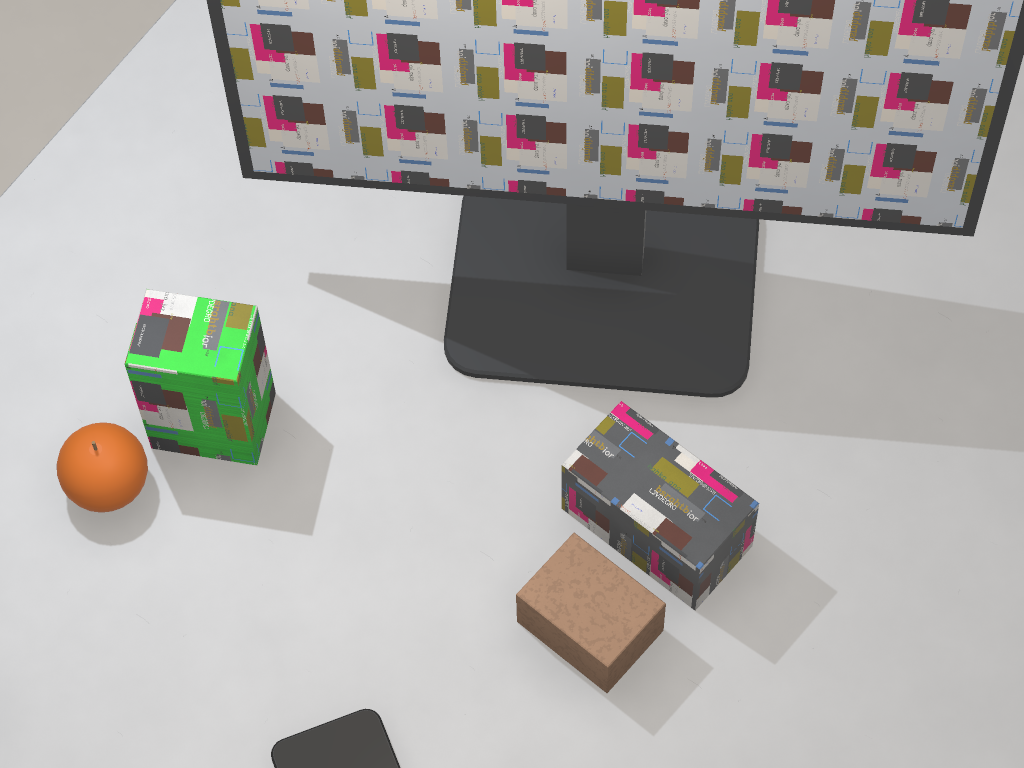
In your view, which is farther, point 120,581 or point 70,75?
point 70,75

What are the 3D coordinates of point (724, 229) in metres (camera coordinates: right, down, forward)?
(0.156, -0.113, 1.896)

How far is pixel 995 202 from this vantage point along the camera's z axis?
1.915 m

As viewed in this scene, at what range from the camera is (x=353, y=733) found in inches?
67.79

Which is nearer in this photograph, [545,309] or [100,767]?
[100,767]

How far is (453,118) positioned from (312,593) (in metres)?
0.343

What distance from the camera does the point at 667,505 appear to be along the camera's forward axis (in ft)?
5.661

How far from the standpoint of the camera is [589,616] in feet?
5.623

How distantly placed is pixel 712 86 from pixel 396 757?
488 millimetres

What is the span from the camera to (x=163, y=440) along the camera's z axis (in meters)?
1.815

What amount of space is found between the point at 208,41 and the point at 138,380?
36.8 centimetres

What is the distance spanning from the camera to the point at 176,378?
1.723 meters

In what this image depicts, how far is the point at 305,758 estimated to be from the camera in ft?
5.625

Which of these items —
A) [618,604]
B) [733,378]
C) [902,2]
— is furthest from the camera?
[733,378]

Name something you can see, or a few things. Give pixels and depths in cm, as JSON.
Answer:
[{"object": "box", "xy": [201, 376], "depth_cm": 171.3}]

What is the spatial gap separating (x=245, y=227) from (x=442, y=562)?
0.310 m

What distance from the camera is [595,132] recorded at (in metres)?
1.700

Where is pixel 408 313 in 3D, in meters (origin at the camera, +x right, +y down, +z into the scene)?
(-0.075, -0.051, 1.879)
